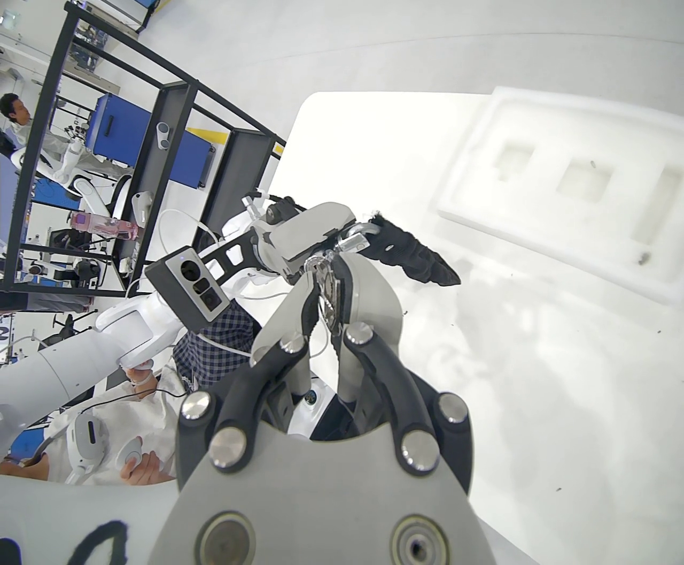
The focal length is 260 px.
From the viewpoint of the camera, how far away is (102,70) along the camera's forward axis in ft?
13.332

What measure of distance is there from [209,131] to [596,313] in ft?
8.166

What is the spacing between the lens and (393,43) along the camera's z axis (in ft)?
4.024

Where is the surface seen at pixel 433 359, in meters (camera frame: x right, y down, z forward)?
(0.165, 0.146, 0.415)

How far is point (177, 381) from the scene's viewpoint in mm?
805

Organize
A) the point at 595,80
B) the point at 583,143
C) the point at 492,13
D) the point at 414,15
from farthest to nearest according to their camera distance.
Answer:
the point at 414,15 > the point at 492,13 > the point at 595,80 > the point at 583,143

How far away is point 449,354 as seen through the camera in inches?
15.86

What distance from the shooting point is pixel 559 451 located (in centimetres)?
30.6

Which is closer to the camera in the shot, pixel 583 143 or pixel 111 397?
pixel 583 143

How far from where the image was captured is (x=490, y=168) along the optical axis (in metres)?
0.368

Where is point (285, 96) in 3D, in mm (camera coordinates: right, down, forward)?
(-323, -1166, 1660)

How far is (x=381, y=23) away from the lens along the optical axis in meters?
1.281

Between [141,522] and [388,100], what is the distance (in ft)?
2.475

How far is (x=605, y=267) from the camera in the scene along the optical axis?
0.279 m

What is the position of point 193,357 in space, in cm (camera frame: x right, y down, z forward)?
(-41.4, 25.5, 73.9)

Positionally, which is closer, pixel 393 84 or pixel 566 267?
pixel 566 267

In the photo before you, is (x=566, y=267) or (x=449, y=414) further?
(x=566, y=267)

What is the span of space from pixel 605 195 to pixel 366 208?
1.187 ft

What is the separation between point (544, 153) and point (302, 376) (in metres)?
0.436

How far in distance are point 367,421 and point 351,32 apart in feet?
6.360

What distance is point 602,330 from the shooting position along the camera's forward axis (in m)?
0.298

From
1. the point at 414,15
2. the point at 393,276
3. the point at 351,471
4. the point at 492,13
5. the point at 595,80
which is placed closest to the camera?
the point at 351,471

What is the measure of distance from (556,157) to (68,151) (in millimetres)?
3141
